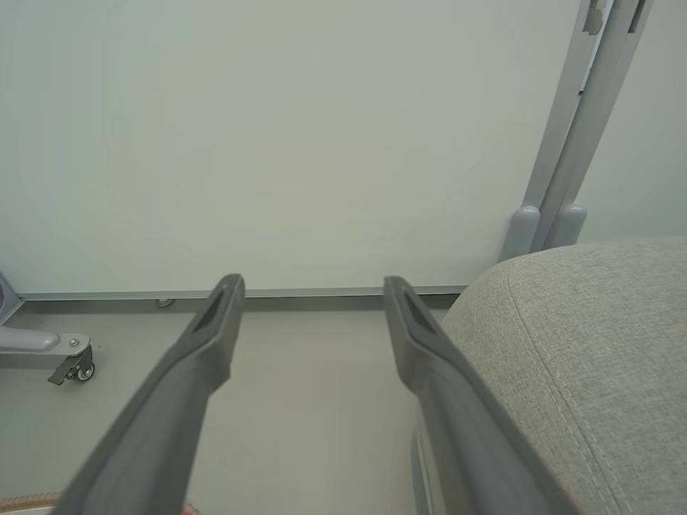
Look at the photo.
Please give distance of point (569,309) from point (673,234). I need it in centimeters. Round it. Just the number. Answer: 50
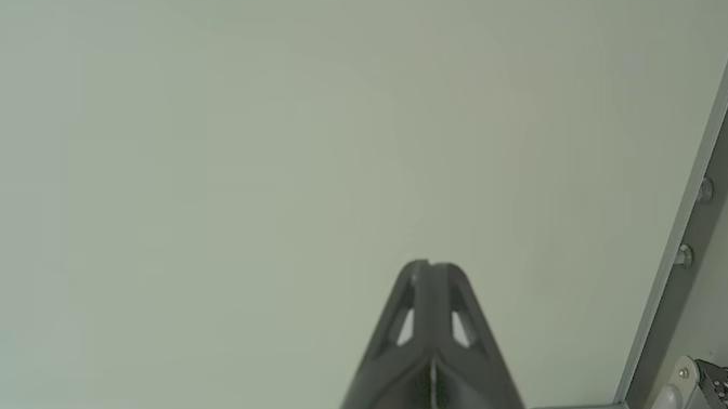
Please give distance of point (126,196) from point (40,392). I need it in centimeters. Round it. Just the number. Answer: 39
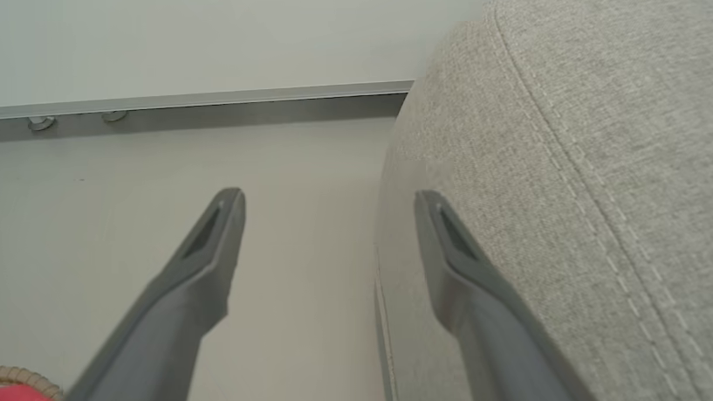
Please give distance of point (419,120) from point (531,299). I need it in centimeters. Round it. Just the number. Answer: 12
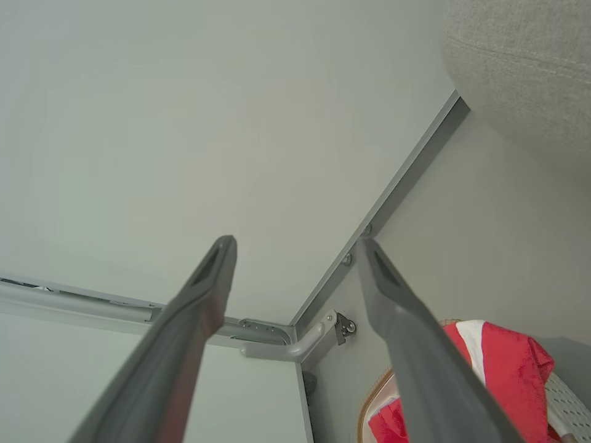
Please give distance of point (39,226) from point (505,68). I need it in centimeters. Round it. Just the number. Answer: 82
